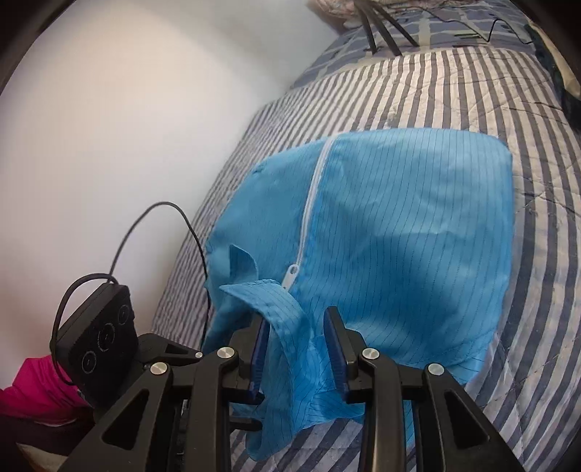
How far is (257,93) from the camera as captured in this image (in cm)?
53.1

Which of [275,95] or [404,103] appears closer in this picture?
[404,103]

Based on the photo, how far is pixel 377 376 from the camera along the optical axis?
0.062m

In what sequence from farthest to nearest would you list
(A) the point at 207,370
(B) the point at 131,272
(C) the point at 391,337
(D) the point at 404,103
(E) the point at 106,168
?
(B) the point at 131,272
(E) the point at 106,168
(D) the point at 404,103
(C) the point at 391,337
(A) the point at 207,370

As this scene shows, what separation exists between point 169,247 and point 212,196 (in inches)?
6.78

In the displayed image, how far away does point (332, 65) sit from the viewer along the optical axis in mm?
490

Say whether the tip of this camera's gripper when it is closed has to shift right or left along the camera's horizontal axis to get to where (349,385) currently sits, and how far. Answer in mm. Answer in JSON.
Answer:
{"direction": "right", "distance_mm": 20}

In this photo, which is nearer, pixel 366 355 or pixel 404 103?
pixel 366 355

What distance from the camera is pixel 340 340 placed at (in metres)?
0.086

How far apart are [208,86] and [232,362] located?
2.072 feet

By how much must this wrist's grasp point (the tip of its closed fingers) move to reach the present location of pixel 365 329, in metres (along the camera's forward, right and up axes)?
(0.023, 0.056, -0.022)

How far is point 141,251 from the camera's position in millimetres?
469

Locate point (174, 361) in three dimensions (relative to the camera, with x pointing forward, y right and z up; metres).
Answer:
(0.141, -0.088, -0.085)

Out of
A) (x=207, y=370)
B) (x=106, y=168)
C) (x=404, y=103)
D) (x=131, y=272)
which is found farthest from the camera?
(x=131, y=272)

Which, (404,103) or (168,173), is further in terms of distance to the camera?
(168,173)

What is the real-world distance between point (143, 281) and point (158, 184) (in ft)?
0.815

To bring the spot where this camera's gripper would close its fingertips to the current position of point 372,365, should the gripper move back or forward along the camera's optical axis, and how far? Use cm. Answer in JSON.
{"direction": "back", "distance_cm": 6.1}

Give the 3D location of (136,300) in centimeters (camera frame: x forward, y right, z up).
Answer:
(48.7, -40.6, -13.3)

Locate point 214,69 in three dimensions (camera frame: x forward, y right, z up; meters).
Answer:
(0.434, -0.203, 0.490)

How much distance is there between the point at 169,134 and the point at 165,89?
0.417ft

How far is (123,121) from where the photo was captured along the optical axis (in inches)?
13.83

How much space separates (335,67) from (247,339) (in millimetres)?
687

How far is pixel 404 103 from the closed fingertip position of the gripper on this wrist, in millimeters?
323

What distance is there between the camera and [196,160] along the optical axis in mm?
496

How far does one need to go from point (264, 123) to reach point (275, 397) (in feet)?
2.089

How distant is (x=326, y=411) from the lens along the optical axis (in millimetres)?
126

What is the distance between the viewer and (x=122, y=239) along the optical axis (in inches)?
16.95
